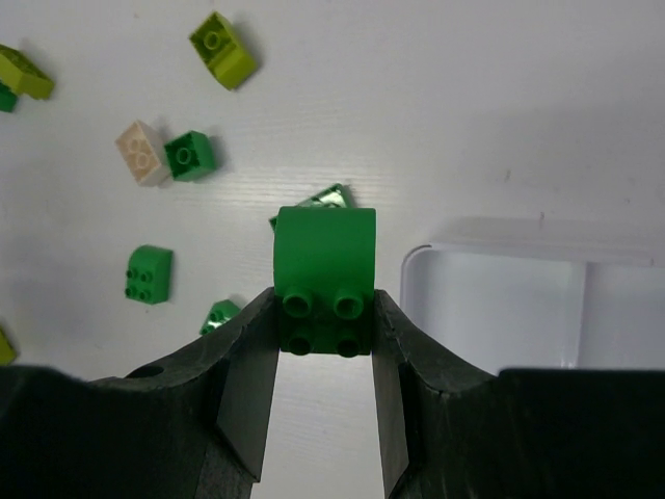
Before I pick it up, is the small dark green lego @ (149, 267) wider than 2 inches? Answer in JSON.
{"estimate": false}
How far is the small dark green lego @ (149, 267) from where the picture was taken? [inches] Round it. Answer in JSON.
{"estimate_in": 14}
